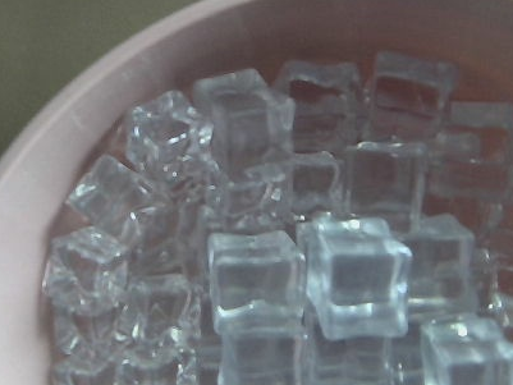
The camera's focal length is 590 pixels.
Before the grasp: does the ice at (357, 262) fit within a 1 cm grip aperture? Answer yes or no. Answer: No.
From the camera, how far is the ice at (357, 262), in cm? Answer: ~15.9 cm.
